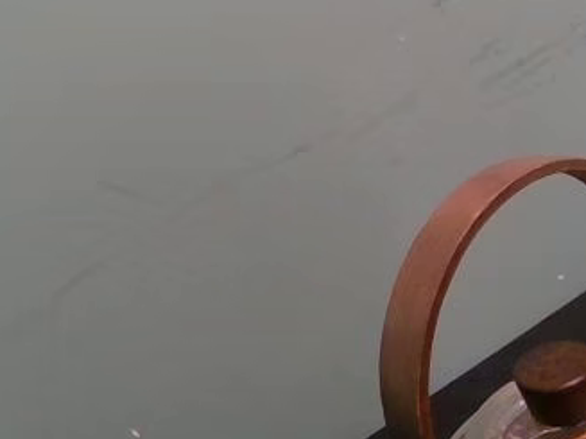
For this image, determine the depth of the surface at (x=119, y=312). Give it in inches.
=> 15.4
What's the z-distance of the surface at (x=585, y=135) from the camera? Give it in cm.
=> 44.0
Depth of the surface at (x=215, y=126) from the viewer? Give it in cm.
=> 38.0
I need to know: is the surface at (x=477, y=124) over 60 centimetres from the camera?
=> no
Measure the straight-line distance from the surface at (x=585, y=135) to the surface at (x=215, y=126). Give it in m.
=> 0.235
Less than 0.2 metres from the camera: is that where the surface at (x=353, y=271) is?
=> no
